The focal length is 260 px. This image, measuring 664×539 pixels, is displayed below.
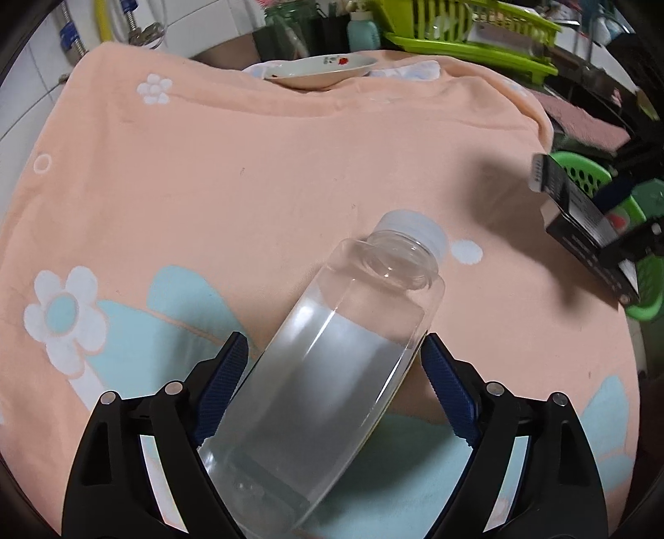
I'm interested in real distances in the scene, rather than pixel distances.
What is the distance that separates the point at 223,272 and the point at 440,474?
183mm

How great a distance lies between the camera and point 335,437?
10.8cm

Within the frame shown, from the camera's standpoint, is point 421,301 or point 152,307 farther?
point 152,307

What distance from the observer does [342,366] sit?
0.416ft

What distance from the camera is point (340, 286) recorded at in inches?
5.88

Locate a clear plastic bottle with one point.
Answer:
(353, 331)

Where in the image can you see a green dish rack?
(477, 25)

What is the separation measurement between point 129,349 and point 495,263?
27.4 centimetres

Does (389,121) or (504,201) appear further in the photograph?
(389,121)

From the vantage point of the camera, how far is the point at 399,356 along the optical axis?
0.409 feet

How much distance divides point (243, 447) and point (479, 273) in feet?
0.561

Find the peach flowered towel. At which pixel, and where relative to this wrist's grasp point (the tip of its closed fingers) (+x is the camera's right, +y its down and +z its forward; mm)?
(248,174), offset (-77, -119, 82)

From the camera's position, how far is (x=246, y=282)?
162 millimetres

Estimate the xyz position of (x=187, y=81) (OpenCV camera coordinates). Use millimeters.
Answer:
(-165, -210, 195)

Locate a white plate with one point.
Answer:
(324,70)

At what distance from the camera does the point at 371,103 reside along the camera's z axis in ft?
0.829

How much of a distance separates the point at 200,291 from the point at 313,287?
0.084 metres

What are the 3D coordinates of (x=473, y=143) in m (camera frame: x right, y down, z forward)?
(0.132, -0.118, 0.197)

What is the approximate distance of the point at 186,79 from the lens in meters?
0.194

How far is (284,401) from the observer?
0.396 feet

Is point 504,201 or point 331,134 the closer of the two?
point 504,201
